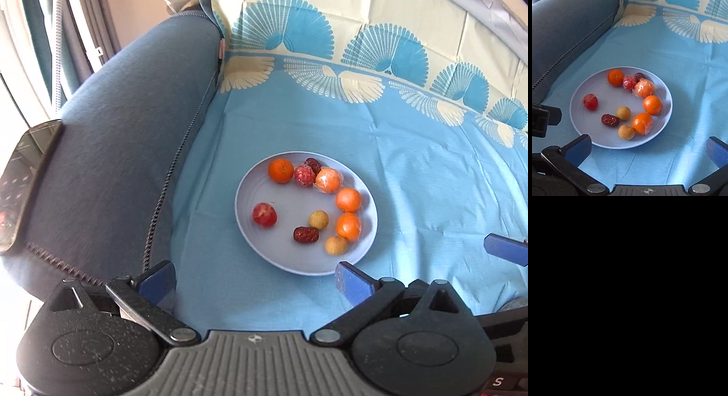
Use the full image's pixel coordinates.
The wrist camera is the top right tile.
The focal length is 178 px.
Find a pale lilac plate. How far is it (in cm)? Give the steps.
Location: (605, 102)
Edges: (569, 107), (672, 107)
Apparent span = 672 − 569 = 103 px
Real span ≈ 19.6 cm
Depth = focal length × real span / apparent span = 178 × 19.6 / 103 = 33.9 cm
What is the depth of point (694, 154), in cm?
28.0
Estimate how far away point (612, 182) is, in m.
0.26
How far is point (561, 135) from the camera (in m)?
0.30
